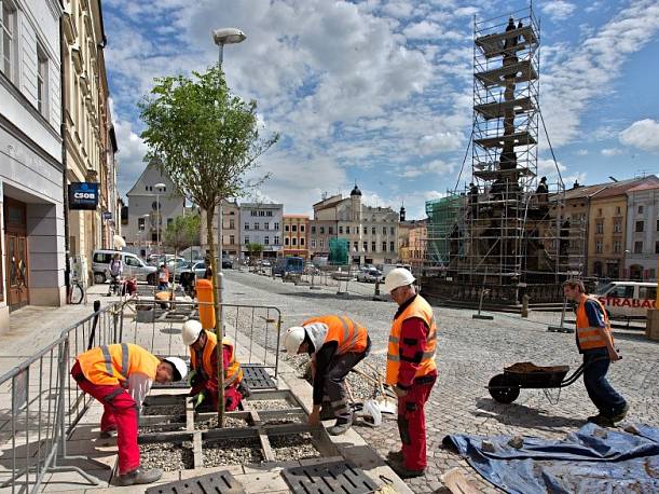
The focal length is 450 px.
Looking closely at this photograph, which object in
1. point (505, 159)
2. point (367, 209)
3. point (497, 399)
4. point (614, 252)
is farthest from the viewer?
point (367, 209)

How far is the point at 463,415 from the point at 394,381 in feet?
7.02

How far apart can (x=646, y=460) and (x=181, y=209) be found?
7348cm

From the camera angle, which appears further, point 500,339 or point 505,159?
point 505,159

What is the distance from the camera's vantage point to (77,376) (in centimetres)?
348

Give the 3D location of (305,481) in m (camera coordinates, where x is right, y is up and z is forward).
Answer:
(-0.20, -1.89, 3.60)

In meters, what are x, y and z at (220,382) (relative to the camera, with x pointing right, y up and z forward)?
(-1.11, -1.37, 4.48)

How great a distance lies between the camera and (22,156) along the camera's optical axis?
392 inches

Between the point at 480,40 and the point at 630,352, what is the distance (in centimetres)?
2138

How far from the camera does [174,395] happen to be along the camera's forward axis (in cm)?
557

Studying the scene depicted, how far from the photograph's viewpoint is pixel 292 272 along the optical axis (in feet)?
118

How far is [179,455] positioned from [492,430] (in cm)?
341

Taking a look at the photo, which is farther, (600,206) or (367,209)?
(367,209)

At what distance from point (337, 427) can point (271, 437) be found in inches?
27.5

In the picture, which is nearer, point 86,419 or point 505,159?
point 86,419

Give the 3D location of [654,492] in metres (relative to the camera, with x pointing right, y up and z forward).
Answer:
(2.61, -1.98, 3.78)

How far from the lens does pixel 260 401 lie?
19.3 feet

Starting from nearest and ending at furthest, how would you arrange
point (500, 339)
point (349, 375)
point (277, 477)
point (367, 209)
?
point (277, 477)
point (349, 375)
point (500, 339)
point (367, 209)

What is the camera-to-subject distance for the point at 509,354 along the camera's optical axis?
9.93 m

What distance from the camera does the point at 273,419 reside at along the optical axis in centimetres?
511

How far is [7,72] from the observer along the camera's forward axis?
9.53 m

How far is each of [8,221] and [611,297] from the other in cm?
2178

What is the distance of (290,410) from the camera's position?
5.20 meters
